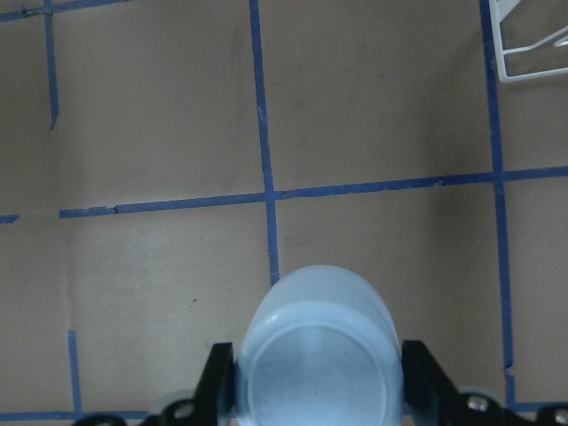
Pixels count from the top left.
Q: Where along the depth axis is the spot at (100, 371), counting from the camera? Use m. Reply in plain English.
A: 0.480 m or so.
Q: What's the range from the camera to the spot at (106, 168)? Use m. Reply in plain English.
A: 0.472 m.
Q: From the camera, how far is the spot at (363, 351)? Use m. Reply in plain English.
A: I'd estimate 0.136 m.
Q: How far into the scene is the spot at (365, 32), counting from the camera? Use m. Reply in plain English.
A: Roughly 0.434 m.
Q: I'd like to know the distance between the spot at (106, 168) and the spot at (365, 32). Use m. Reply in plain English.
A: Roughly 0.324 m.
Q: From this vantage point, how far off is the spot at (248, 62)? Use m. Reply in plain English.
A: Roughly 0.450 m.
Q: So how far is the spot at (363, 351) from the spot at (100, 371)? Use m. Reply in plain English.
A: I get 0.446 m.
Q: In this picture, how far from the camera is the spot at (512, 170)? Use m. Reply in plain English.
A: Approximately 0.420 m.
